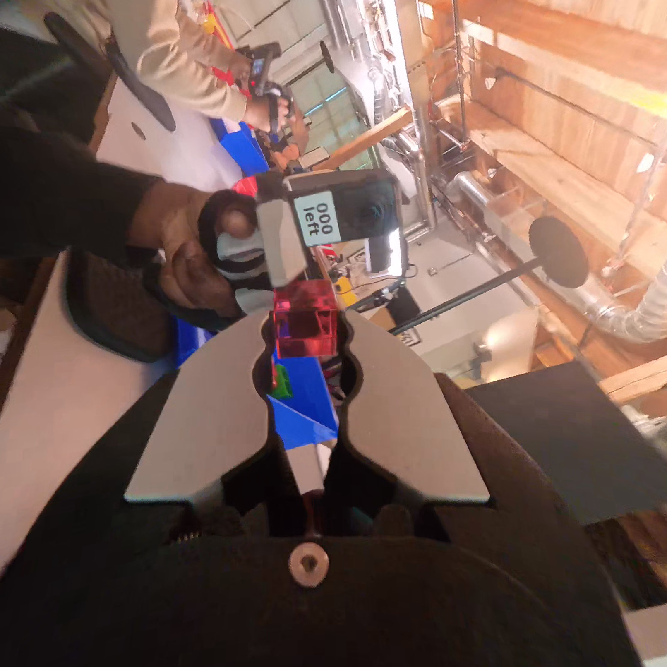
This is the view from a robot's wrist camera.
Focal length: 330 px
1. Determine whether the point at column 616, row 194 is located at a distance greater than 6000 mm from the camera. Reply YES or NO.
NO.
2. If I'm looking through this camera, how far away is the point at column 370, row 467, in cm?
Approximately 6.9 cm.
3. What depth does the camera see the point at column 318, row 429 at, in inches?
Its depth is about 19.5 in.
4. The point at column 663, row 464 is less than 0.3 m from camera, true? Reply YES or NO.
NO.
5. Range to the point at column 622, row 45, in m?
Depth: 2.564 m.
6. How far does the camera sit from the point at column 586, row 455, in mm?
About 664 mm.
